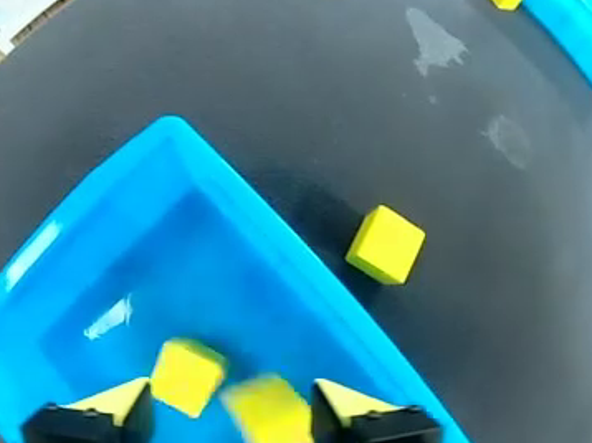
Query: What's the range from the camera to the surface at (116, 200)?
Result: The surface at (116, 200) is at a depth of 5.6 inches.
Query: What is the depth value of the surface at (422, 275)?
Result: In this image, the depth of the surface at (422, 275) is roughly 8.1 inches.
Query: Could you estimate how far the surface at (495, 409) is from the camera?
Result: The camera sees the surface at (495, 409) at a depth of 7.6 inches.
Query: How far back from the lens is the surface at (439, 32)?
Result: Seen from the camera, the surface at (439, 32) lies at a depth of 9.8 inches.
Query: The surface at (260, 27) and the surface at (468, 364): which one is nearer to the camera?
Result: Checking the surface at (260, 27) against the surface at (468, 364), the one with less depth is the surface at (468, 364).
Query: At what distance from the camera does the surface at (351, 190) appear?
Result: Seen from the camera, the surface at (351, 190) lies at a depth of 8.3 inches.
